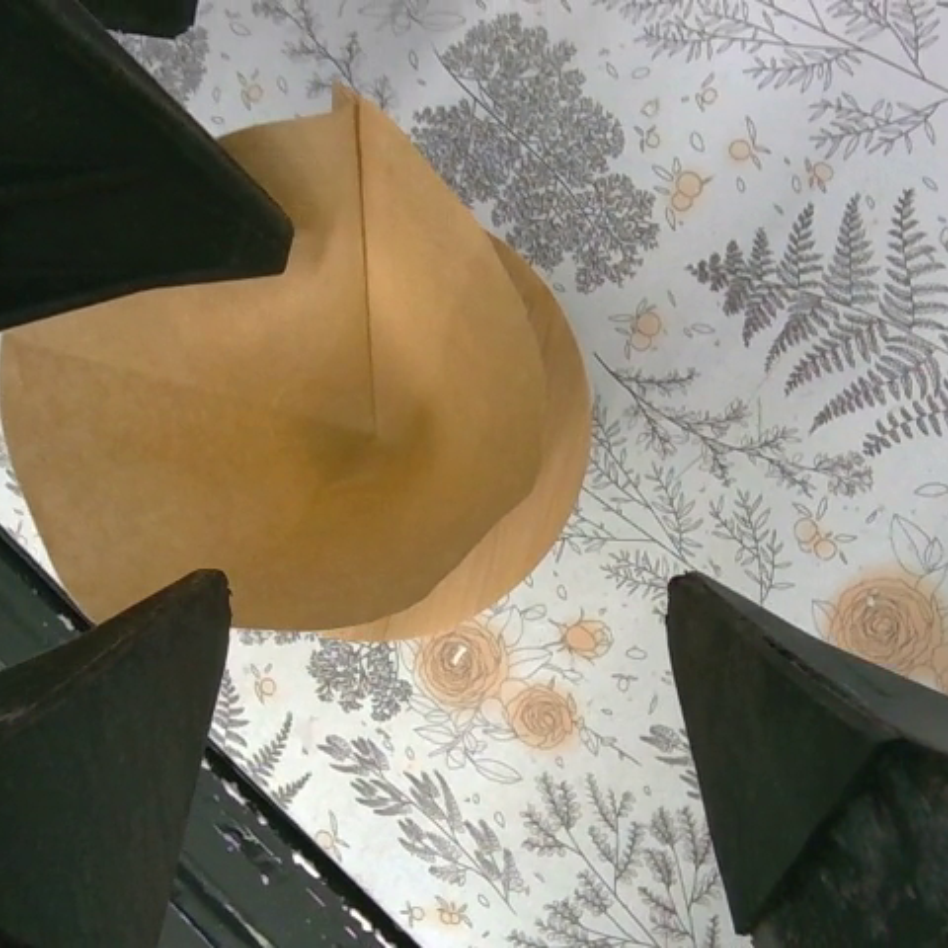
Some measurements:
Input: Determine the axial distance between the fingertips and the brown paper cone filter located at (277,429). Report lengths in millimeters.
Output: 63 millimeters.
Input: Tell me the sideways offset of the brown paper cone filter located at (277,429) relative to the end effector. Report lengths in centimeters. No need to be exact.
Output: Left: 4 centimeters.
